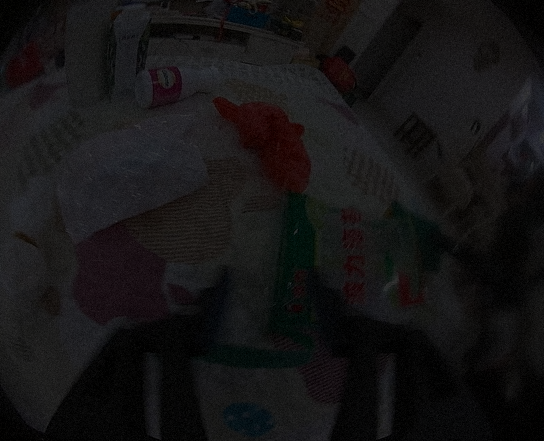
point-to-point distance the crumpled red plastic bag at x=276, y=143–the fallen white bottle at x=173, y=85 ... 14.5 centimetres.
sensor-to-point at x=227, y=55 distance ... 119.6 centimetres.
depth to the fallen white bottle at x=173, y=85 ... 18.6 centimetres.
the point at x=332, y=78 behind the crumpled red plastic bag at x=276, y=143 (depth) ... 124.3 centimetres.
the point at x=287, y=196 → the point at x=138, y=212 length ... 11.5 centimetres.
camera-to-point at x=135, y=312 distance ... 10.3 centimetres.
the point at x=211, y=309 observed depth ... 8.0 centimetres.
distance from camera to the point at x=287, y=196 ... 16.9 centimetres.
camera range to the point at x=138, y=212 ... 12.8 centimetres.
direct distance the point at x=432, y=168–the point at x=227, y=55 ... 262.9 centimetres.
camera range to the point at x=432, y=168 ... 203.7 centimetres.
